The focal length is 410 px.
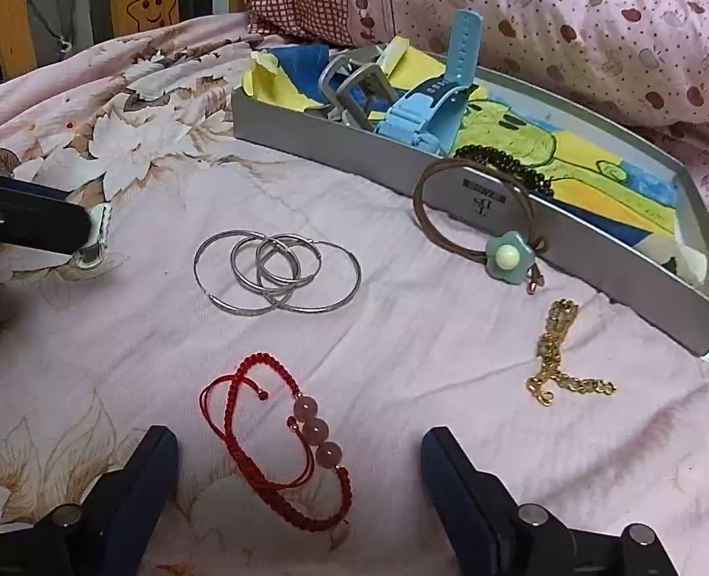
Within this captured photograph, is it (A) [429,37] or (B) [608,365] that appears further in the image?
(A) [429,37]

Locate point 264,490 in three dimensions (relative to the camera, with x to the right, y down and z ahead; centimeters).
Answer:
(-2.5, 5.9, 10.8)

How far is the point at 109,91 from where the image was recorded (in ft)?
1.03

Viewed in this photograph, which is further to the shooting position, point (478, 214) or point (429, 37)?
point (429, 37)

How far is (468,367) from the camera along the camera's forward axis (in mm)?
149

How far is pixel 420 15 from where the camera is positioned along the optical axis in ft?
1.25

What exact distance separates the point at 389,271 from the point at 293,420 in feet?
0.27

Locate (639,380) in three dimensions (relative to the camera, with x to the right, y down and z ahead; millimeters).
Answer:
(133, 38, 153)

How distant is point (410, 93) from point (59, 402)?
232 mm

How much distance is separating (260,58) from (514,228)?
0.21 m

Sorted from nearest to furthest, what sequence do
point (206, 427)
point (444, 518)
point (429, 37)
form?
point (444, 518) → point (206, 427) → point (429, 37)

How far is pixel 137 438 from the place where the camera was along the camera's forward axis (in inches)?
4.42

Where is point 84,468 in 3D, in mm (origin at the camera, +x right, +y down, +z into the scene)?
(-85, 57, 101)

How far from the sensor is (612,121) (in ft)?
1.14

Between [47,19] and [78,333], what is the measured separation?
2.20 m

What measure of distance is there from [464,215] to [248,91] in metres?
0.17

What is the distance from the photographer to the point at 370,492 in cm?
11.1

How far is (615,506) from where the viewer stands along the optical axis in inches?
4.28

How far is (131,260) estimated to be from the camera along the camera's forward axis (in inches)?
6.56

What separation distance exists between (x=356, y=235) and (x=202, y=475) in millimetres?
129

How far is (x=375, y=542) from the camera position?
0.10 metres

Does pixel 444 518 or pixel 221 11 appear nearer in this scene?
pixel 444 518

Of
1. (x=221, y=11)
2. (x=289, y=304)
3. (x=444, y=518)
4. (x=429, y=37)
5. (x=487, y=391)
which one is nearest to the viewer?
(x=444, y=518)
